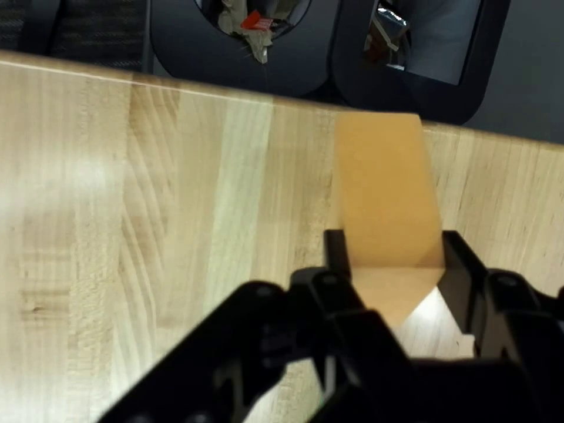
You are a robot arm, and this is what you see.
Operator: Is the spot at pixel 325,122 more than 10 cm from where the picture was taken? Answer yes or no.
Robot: Yes.
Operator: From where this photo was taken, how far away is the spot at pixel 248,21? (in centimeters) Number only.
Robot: 82.3
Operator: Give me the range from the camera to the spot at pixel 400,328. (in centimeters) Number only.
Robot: 29.6
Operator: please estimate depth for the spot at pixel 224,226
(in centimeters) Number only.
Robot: 26.8
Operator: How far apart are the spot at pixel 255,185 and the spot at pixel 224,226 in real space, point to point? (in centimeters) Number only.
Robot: 3.2
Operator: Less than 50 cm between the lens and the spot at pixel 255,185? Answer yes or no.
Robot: Yes.
